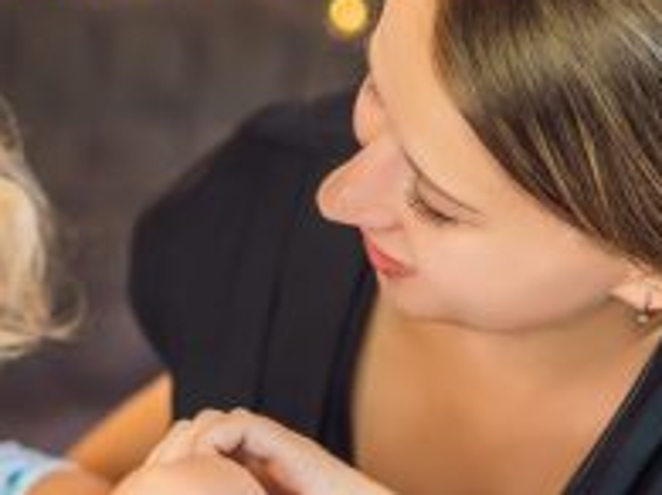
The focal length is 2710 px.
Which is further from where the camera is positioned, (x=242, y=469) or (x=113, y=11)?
(x=113, y=11)

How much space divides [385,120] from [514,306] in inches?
4.8

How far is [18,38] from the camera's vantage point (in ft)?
8.03

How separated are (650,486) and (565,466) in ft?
0.31

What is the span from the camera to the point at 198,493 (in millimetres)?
1236

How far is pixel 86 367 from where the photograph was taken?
8.18 feet

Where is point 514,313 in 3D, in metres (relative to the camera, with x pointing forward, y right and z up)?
(1.42, 0.09, -0.03)

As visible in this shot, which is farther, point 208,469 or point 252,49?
point 252,49

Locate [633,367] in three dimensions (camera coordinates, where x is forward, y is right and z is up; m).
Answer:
(1.55, 0.17, -0.07)

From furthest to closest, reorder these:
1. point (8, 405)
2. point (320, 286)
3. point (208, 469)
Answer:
1. point (8, 405)
2. point (320, 286)
3. point (208, 469)

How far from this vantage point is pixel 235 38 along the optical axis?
8.21ft

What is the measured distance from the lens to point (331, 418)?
5.45 ft

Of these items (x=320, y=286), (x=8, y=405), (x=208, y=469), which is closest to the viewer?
(x=208, y=469)

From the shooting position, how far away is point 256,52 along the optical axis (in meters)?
2.50

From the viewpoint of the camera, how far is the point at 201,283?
1.76 m

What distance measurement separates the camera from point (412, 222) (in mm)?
1358

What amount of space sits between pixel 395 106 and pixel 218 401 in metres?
0.40

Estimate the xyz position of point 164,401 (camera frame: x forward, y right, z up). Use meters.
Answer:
(1.84, -0.11, -0.10)

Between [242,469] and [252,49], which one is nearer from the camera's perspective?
[242,469]

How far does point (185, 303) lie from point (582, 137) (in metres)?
0.51

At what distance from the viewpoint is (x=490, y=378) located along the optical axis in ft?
5.37

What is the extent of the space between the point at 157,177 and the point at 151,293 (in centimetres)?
71

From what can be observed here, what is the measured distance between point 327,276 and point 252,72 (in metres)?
0.84
